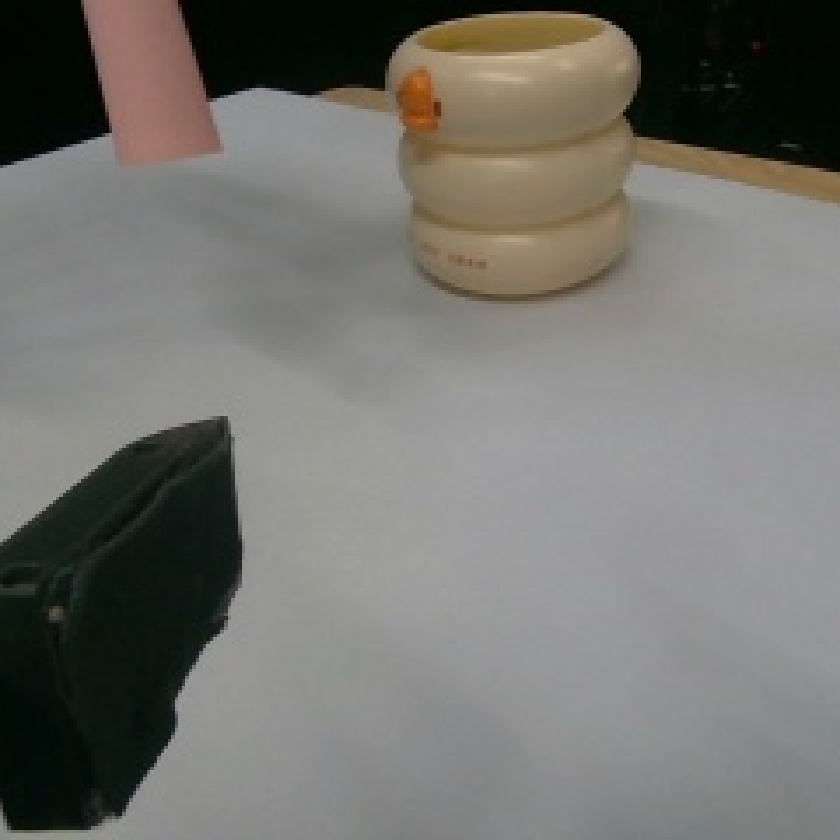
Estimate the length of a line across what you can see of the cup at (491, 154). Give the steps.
True size ≈ 9.4 cm
Edges: (400, 154), (631, 154)
Size in pixels = 631 - 400 = 231 px
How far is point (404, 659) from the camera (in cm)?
19.1
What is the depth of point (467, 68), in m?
0.28
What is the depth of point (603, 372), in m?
0.28
